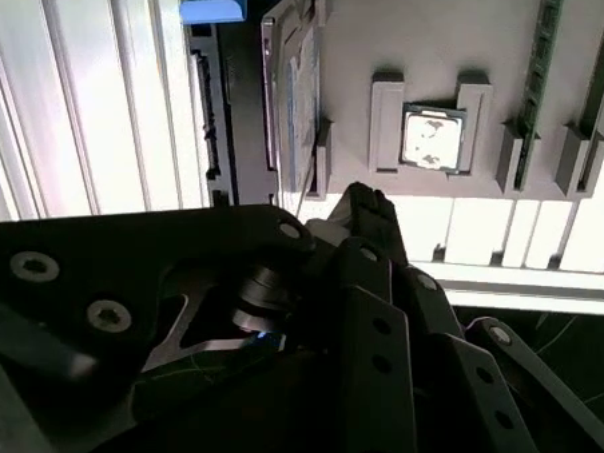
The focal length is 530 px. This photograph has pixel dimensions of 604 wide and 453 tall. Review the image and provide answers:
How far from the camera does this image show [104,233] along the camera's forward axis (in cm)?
8.8

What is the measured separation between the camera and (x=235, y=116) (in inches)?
6.49

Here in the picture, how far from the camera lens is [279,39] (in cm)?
17.0

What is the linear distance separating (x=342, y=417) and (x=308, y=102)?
0.200 m

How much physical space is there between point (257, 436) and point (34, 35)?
1.048 ft

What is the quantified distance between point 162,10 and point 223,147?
0.170 metres

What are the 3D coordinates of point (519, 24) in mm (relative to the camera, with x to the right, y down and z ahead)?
(114, -106, 277)

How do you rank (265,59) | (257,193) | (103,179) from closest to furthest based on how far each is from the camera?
(265,59), (257,193), (103,179)

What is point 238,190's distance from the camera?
0.177 metres

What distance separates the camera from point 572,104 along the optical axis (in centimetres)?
29.4

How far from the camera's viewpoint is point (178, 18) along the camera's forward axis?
0.995 ft

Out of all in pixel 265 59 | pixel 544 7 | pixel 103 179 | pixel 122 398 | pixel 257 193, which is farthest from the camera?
pixel 103 179

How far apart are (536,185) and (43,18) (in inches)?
12.01

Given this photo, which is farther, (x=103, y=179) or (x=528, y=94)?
(x=103, y=179)

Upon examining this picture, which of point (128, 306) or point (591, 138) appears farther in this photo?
point (591, 138)

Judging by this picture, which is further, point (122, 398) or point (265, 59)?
point (265, 59)

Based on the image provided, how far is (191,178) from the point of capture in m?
0.353

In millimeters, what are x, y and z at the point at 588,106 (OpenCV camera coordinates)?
(161, -67, 291)

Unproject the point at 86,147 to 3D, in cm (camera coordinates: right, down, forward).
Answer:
(-13.9, -5.1, 35.0)

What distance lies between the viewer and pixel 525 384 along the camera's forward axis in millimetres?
107

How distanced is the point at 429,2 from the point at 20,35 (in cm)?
23.3

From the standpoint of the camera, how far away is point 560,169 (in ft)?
1.003

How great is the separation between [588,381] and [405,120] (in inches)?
54.39
